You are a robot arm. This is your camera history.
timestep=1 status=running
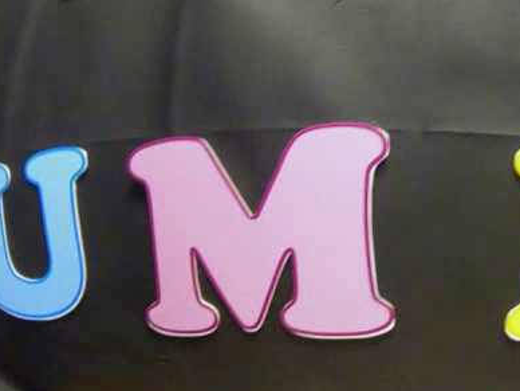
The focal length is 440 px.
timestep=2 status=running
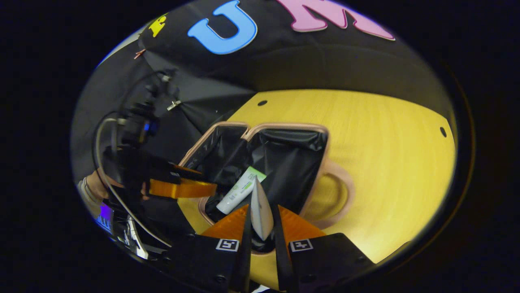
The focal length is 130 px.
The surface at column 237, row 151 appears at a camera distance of 31.0cm.
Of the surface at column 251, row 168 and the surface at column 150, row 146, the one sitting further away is the surface at column 150, row 146.
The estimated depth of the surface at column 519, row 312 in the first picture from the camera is 47.1cm.
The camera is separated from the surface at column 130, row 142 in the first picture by 62.1cm.
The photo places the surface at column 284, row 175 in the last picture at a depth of 27.9cm.
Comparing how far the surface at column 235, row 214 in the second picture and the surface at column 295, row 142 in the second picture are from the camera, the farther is the surface at column 295, row 142 in the second picture.
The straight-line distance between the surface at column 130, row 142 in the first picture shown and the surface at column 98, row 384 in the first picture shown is 47.9cm.
